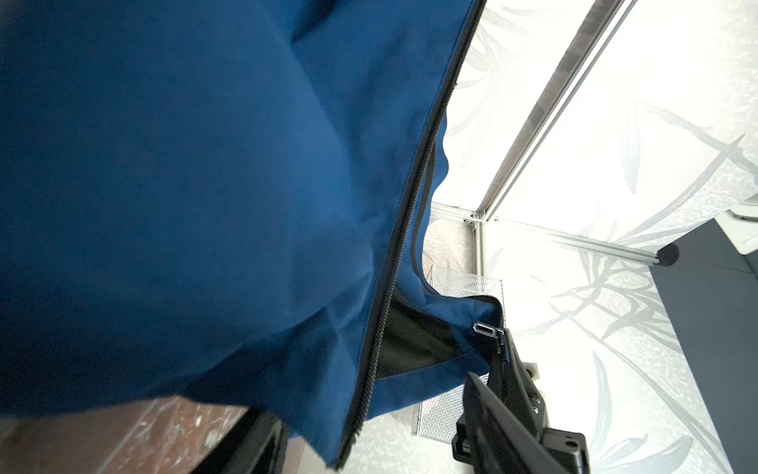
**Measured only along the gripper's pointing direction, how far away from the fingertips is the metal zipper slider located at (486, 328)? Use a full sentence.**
Projected onto the approach axis, the distance from the fingertips to the metal zipper slider located at (486, 328) comes to 12.0cm.

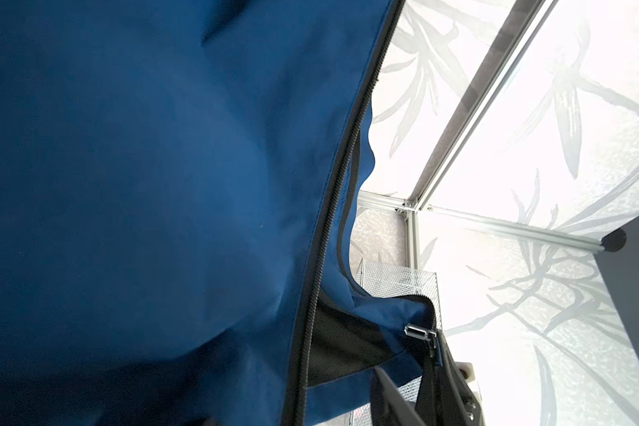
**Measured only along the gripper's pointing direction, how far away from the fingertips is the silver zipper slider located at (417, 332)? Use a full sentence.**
Projected onto the approach axis, the distance from the fingertips to the silver zipper slider located at (417, 332) comes to 11.3cm.

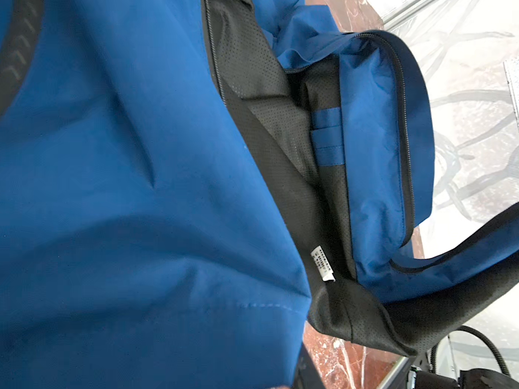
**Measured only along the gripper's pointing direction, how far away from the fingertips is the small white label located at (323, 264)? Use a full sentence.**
Projected onto the approach axis, the distance from the fingertips to the small white label located at (323, 264) comes to 15.6cm.

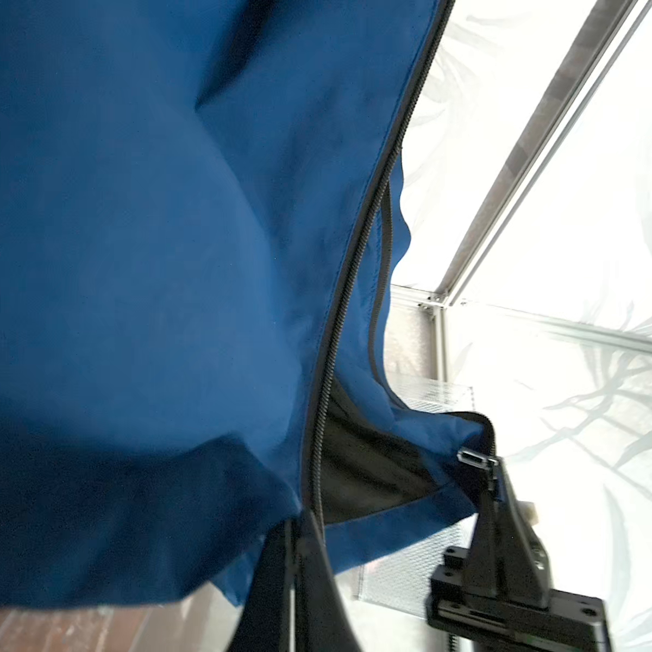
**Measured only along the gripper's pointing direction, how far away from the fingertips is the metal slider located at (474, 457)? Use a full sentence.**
Projected onto the approach axis, the distance from the fingertips to the metal slider located at (474, 457) comes to 12.4cm.

